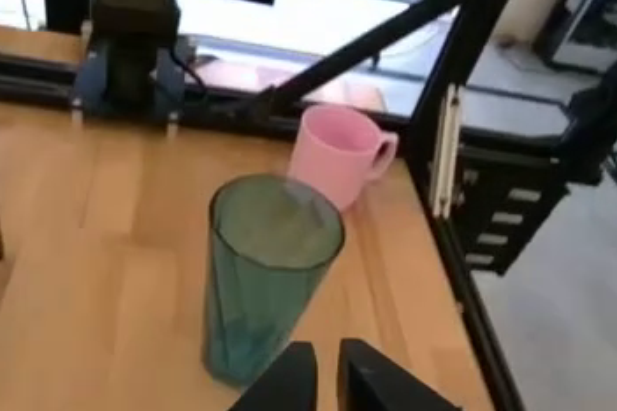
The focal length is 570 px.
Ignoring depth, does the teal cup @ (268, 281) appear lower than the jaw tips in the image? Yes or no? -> No
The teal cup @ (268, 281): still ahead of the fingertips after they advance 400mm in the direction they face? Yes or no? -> No
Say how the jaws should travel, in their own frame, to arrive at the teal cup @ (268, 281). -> 0.6in to the left; 2.9in down; 9.4in forward
